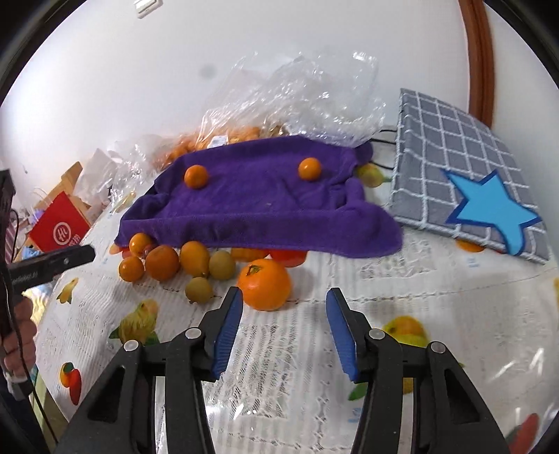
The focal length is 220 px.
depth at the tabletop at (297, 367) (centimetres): 14
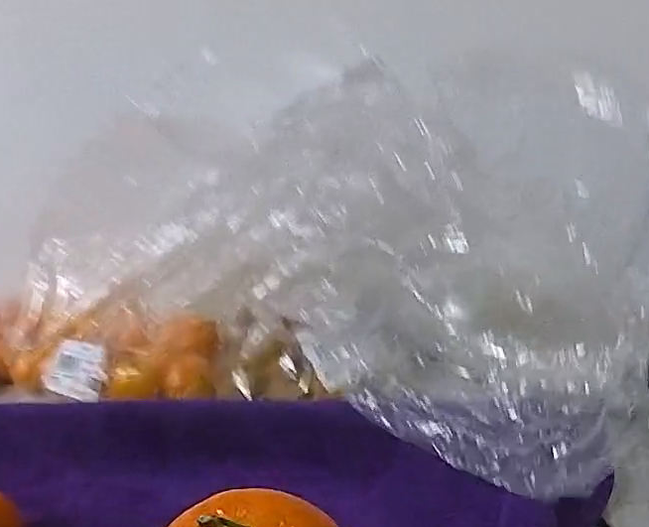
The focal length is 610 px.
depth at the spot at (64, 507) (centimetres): 27
